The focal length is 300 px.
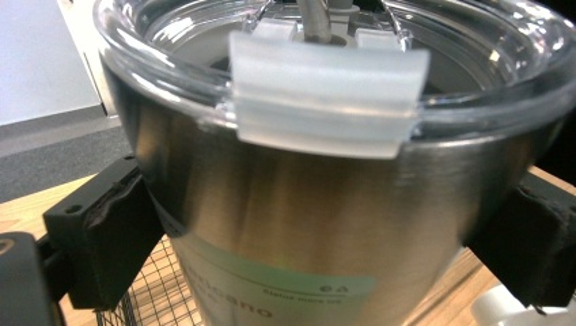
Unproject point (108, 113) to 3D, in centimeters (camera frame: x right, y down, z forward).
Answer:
(-100.1, -27.7, 162.8)

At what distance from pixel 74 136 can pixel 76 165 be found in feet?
0.811

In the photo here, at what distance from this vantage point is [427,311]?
11.12 inches

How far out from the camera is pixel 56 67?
1.364 metres

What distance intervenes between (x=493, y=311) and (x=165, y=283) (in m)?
0.311

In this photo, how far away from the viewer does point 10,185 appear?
1.222 metres

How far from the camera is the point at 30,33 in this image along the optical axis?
1243 mm

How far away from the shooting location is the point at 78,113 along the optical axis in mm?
1529

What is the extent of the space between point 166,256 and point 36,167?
1412 mm

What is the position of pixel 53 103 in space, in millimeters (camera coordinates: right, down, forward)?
(-1162, -294, 1449)

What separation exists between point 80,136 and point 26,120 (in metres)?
0.237

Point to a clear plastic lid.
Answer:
(326, 87)

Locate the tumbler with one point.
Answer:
(319,224)

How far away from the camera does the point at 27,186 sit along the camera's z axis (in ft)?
4.007

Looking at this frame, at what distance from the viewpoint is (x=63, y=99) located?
146.1 centimetres

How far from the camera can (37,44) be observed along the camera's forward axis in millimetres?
1274

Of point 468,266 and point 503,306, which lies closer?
point 503,306
